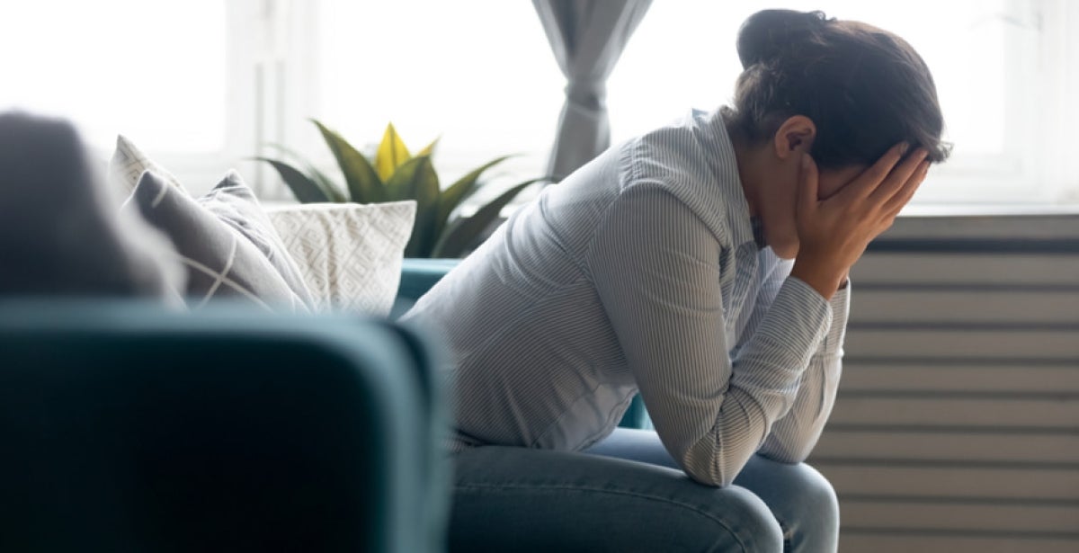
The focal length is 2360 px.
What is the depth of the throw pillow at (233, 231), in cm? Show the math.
Opposite edges: (140, 175), (314, 306)
Actual span ≈ 22.3 cm
Apparent span = √((314 - 140)² + (306 - 175)²) = 218 px
Distance from the camera = focal length × actual span / apparent span = 2360 × 22.3 / 218 = 241.4 cm
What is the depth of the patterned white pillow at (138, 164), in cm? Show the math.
Opposite edges: (116, 137), (187, 195)
Actual span ≈ 10.4 cm
Apparent span = √((187 - 116)² + (195 - 137)²) = 92 px
Distance from the camera = focal length × actual span / apparent span = 2360 × 10.4 / 92 = 266.8 cm
